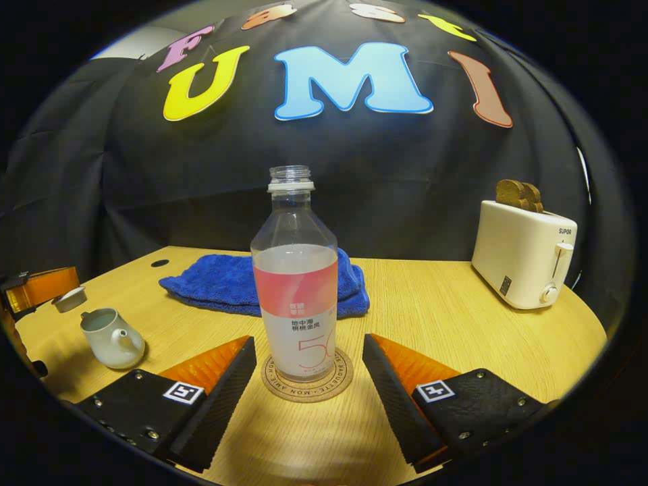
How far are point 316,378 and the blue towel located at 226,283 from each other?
Estimated: 21.4 cm.
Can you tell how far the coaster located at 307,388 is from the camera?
About 14.9 cm.
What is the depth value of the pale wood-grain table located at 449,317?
The pale wood-grain table located at 449,317 sits about 24.3 cm away.
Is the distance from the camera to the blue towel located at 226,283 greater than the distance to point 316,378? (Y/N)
Y
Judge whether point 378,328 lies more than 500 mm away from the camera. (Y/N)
N
